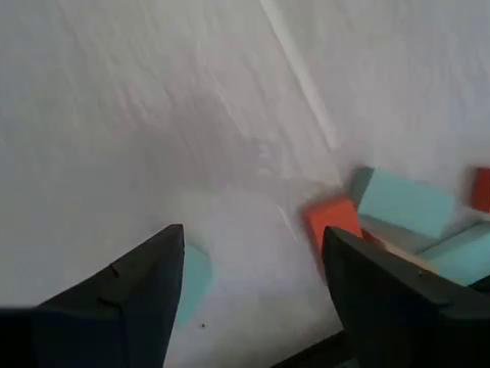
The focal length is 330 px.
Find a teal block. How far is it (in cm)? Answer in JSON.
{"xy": [196, 281], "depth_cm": 22.5}
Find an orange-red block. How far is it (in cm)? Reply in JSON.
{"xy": [332, 219], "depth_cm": 21.2}
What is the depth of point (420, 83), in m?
0.215
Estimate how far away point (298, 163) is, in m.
0.220
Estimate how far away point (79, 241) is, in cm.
21.9
